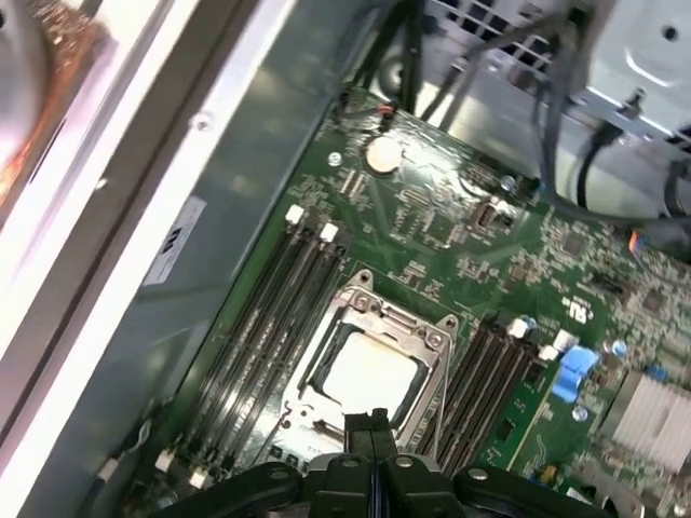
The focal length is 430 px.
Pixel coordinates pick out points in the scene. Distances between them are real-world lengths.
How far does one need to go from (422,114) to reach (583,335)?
0.161 metres

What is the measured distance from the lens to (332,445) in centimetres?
23.9

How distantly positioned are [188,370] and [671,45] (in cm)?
27.1

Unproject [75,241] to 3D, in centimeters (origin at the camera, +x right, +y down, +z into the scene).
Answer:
(-5.8, -0.5, 9.1)

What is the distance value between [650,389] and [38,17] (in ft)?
1.351

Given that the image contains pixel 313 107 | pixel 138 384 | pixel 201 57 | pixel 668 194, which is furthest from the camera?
pixel 668 194

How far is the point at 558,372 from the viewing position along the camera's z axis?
215 mm

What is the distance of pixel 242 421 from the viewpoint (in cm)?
23.9

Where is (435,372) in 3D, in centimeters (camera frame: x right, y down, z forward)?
(5.2, 6.2, 24.1)

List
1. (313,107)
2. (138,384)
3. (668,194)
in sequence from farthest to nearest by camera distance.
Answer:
(668,194), (313,107), (138,384)

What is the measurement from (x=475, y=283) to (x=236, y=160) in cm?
15.6

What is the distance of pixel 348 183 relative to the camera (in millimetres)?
245

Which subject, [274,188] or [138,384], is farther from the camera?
[274,188]

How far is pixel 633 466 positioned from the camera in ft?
0.810

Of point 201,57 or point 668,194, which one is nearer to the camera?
point 201,57

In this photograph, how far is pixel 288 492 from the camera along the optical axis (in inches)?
3.92

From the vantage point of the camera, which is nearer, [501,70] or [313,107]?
[313,107]

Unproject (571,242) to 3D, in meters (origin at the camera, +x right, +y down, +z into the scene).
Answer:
(0.133, -0.012, 0.248)

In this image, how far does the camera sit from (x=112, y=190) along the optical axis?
92mm

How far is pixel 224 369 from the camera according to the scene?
240 millimetres

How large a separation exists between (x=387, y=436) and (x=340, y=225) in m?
0.136

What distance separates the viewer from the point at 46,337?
9.1cm

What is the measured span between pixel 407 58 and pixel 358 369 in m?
0.185
